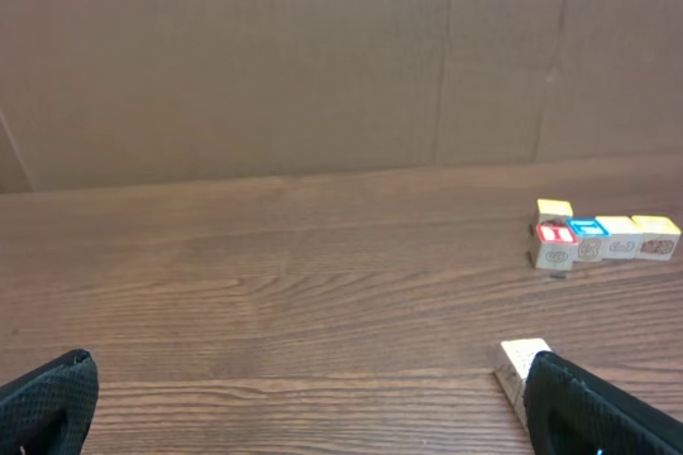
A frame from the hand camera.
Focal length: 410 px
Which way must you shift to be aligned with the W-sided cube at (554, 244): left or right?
right
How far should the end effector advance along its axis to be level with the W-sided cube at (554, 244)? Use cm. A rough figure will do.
26
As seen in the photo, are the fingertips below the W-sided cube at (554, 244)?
yes
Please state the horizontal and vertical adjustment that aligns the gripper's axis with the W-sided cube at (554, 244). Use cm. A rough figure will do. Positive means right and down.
23, 10
